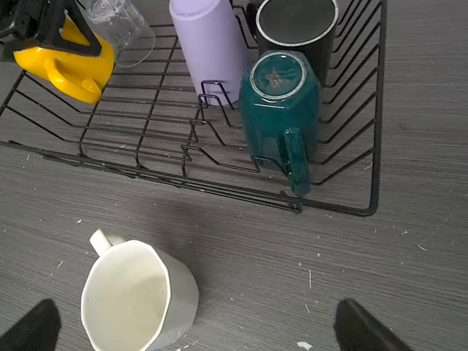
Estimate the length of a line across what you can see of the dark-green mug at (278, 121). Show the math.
Physical size ≈ 10.3 cm
Edges: (276, 168), (282, 50)
Size in pixels = √((282 - 276)² + (168 - 50)²) = 118 px
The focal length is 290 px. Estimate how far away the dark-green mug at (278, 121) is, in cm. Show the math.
Distance from the camera = focal length · physical size / size in pixels = 290 · 10.3 / 118 = 25.3 cm
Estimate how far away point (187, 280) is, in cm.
28.3
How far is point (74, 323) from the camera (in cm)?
35.6
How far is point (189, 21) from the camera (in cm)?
29.1
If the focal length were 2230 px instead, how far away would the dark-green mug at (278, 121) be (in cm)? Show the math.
Distance from the camera = focal length · physical size / size in pixels = 2230 · 10.3 / 118 = 194.7 cm
